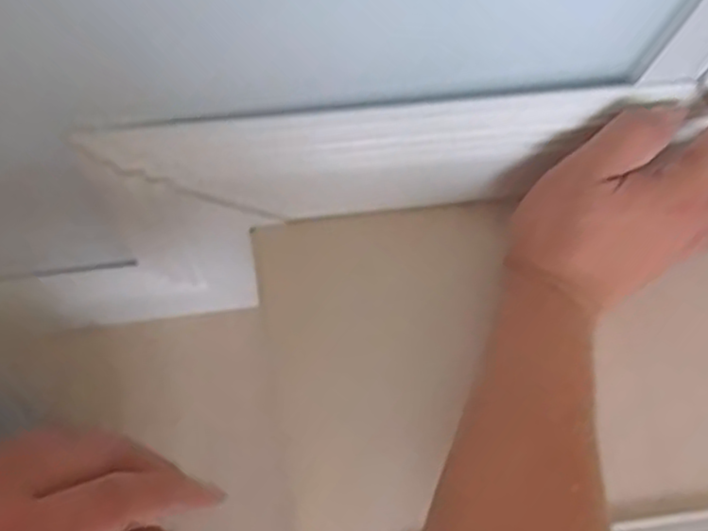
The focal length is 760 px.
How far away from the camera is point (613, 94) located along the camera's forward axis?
0.37 m

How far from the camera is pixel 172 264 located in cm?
51.0

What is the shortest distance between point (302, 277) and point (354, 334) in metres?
0.04

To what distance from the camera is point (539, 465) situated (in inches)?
12.29

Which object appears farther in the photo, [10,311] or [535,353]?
[10,311]

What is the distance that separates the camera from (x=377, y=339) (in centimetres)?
42.6

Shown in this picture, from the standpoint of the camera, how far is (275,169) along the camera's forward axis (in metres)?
0.38

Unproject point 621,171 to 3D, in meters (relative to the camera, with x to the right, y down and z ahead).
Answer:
(0.127, -0.045, 0.364)

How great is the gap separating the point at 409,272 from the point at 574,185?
10.4 centimetres

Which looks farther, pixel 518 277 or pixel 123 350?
pixel 123 350

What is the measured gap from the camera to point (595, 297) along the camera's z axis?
1.228ft

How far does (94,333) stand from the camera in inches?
22.77

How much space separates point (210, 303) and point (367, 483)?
0.715ft

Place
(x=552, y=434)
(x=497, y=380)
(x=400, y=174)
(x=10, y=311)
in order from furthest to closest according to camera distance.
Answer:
(x=10, y=311), (x=400, y=174), (x=497, y=380), (x=552, y=434)

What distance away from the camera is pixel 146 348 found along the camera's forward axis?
0.58 m

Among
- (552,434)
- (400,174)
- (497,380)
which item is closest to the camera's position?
(552,434)

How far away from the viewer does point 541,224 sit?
1.257ft

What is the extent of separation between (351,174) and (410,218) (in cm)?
5.5

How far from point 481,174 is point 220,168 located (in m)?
0.14

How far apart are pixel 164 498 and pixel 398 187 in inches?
7.92

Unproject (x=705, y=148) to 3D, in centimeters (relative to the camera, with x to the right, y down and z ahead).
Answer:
(16.8, -5.6, 36.6)

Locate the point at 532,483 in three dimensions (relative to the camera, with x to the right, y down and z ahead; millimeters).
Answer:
(72, 88, 307)

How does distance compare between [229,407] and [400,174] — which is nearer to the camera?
[400,174]
